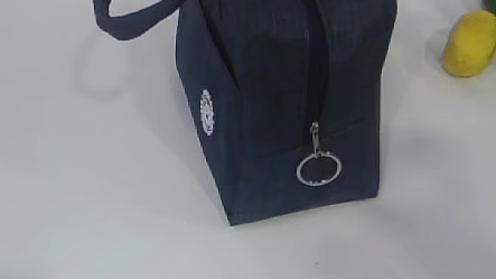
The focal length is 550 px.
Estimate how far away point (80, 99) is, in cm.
51.7
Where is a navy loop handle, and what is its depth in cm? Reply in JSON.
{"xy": [125, 28], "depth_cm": 36.9}
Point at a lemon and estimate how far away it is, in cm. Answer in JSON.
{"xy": [474, 39], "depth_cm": 46.7}
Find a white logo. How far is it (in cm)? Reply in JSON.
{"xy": [205, 104], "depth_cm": 40.5}
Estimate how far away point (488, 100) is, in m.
0.466
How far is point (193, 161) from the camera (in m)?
0.458
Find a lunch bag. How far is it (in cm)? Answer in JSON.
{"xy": [284, 35], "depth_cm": 30.1}
